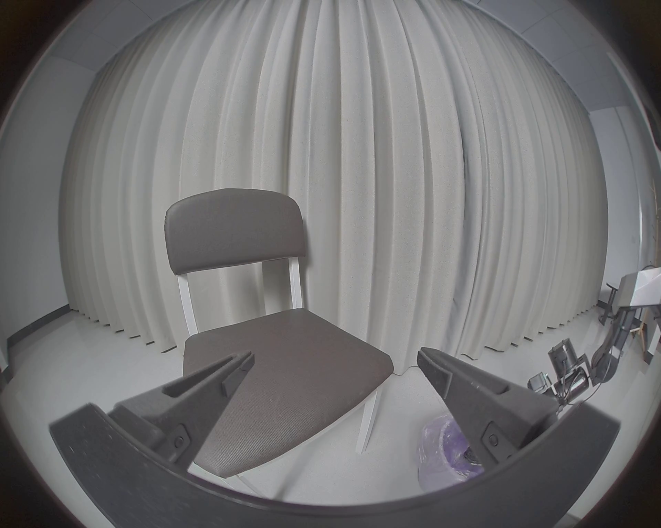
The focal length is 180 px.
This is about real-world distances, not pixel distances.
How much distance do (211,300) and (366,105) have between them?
1.060 m

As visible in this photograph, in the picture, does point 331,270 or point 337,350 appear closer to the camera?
point 337,350

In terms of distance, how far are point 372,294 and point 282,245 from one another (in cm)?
38.2

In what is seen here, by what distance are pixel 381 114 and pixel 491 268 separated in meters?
0.879

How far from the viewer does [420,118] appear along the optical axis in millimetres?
551

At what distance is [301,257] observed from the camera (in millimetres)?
614

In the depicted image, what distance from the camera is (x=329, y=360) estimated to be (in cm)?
32.9

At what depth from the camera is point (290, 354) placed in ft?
1.120

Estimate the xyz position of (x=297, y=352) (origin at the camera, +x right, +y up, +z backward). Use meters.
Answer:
(-0.072, -0.186, -0.349)

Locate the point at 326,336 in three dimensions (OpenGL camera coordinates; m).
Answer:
(-0.012, -0.172, -0.412)

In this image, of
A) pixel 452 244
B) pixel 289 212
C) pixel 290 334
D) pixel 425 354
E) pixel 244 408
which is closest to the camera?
pixel 425 354

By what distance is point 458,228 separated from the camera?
0.613 meters

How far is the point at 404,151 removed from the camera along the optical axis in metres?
0.601

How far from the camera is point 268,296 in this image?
655 mm

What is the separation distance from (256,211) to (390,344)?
0.788 metres

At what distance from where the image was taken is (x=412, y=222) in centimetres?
63.7

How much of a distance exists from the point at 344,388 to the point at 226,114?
0.982 metres

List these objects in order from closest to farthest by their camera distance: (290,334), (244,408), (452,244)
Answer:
(244,408)
(290,334)
(452,244)

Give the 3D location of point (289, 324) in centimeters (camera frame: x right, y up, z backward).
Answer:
(-11.5, -16.2, -46.2)

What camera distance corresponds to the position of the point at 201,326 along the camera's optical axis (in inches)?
27.96

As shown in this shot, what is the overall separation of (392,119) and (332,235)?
56.7 cm

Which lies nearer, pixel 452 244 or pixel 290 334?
pixel 290 334

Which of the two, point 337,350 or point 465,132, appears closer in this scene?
point 337,350
